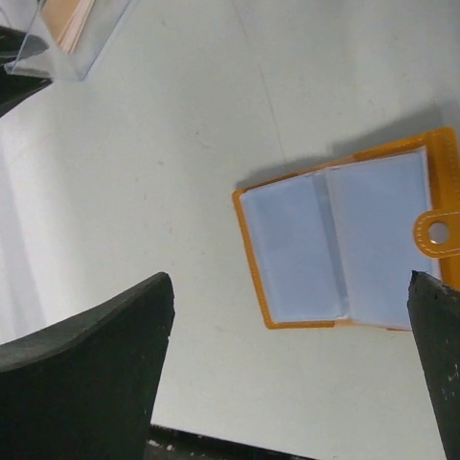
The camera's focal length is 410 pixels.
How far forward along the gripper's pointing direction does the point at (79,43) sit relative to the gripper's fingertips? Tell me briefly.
Approximately 0.285 m.
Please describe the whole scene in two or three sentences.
A pale, slightly marked surface holds an orange-trimmed item with two translucent panels and a snap tab on the right. Part of a clear container holding thin tan pieces appears at the upper left, beside a dark object. Two dark gripper fingers extend into view from the lower left and the lower right.
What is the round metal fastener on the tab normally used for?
Holding a flap closed.
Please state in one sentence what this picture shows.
The picture shows an open, orange-edged holder with clear or whitish pockets lying on a pale surface, with dark gripper fingers visible at the edges.
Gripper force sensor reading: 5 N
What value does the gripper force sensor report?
The gripper force sensor reports 5 N.
